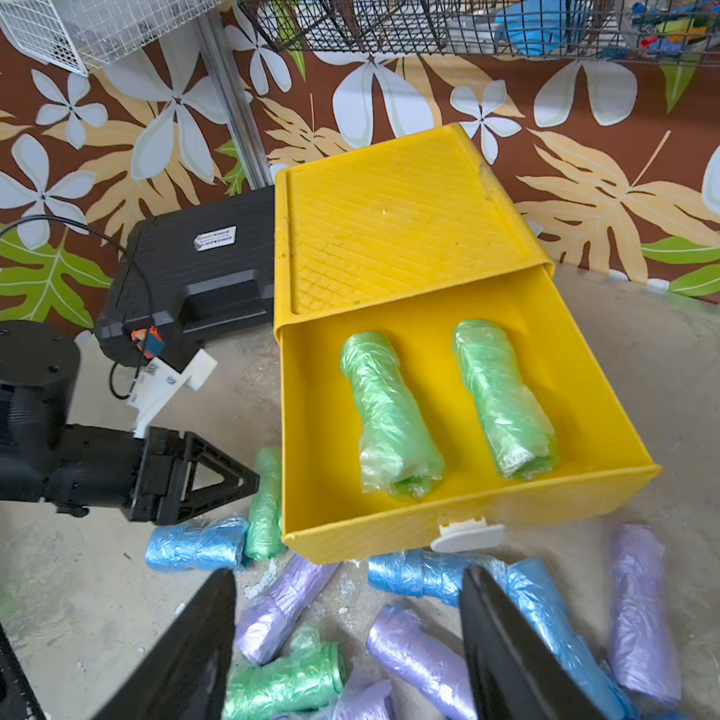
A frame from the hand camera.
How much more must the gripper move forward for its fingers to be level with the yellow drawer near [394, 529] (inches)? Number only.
4
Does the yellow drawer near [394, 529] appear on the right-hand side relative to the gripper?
yes
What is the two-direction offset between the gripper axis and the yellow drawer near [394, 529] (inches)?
right by 1, then down by 3
